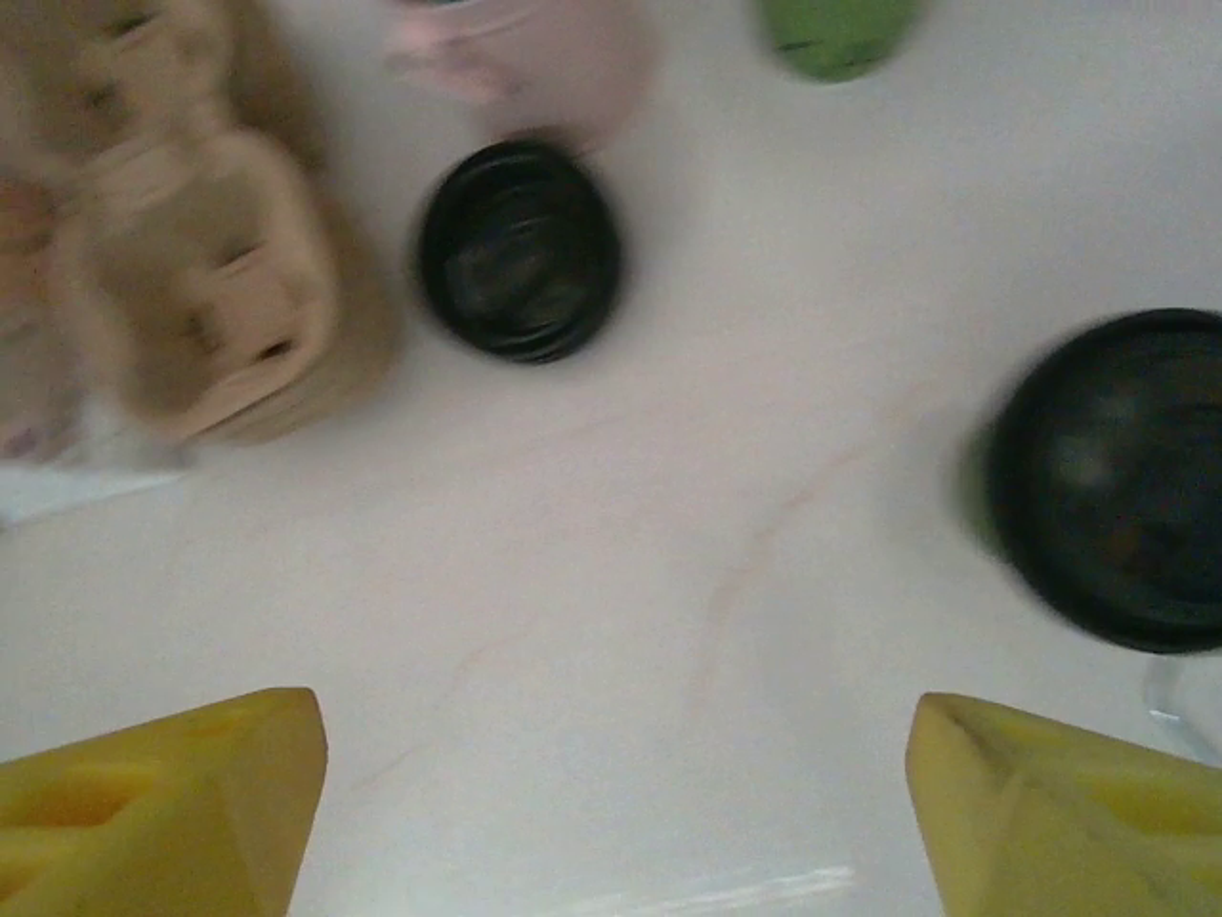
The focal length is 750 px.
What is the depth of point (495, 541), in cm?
34.3
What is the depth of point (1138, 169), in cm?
29.6
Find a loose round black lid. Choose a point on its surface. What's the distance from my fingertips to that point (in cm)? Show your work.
Where the fingertips would meet: pixel (618, 727), depth ≈ 9.4 cm
Loose round black lid: pixel (520, 251), depth ≈ 32.4 cm
Ahead = object depth - fingertip depth = 32.4 - 9.4 = 23.0 cm
Right of the fingertips ≈ -3.9 cm
Down from the fingertips ≈ -12.3 cm
Distance = √(ahead² + right² + down²) = √(23.0² + (-3.9)² + (-12.3)²) = 26.4 cm
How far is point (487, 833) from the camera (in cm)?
33.6
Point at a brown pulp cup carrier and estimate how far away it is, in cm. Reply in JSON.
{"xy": [193, 268], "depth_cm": 31.3}
